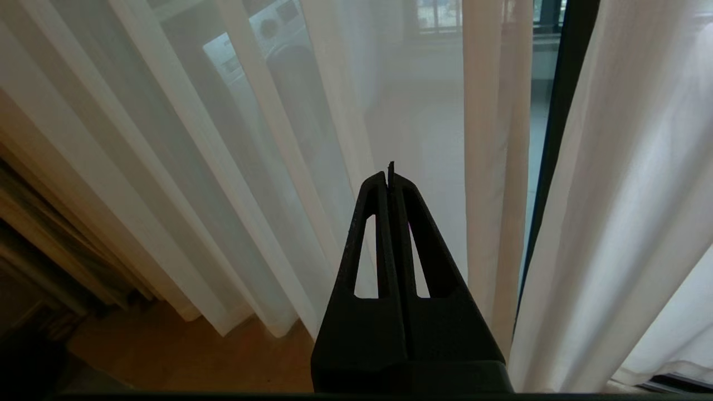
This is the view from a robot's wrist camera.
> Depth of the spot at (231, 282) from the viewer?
Roughly 132.5 centimetres from the viewpoint.
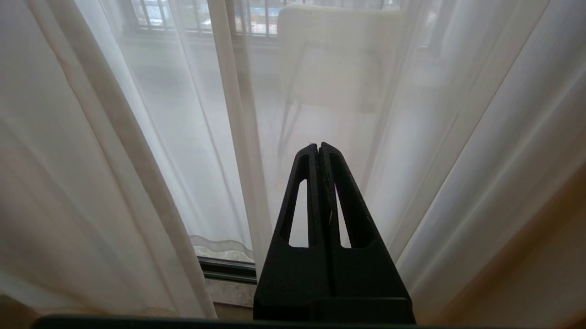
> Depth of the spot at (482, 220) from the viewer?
Roughly 57.9 centimetres from the viewpoint.
